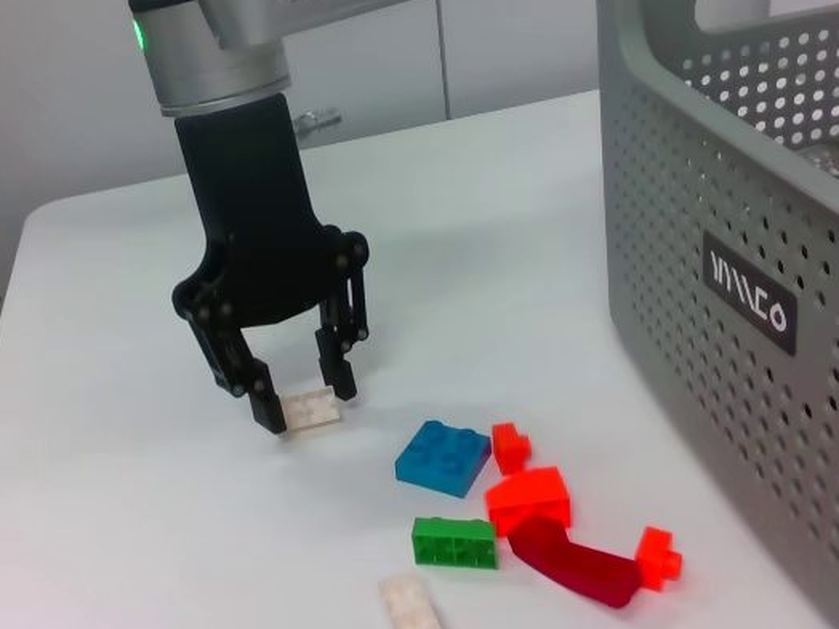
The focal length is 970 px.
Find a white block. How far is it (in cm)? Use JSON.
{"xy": [309, 410], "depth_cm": 46.3}
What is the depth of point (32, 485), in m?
0.455
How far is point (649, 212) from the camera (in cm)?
39.4
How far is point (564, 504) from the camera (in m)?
0.377
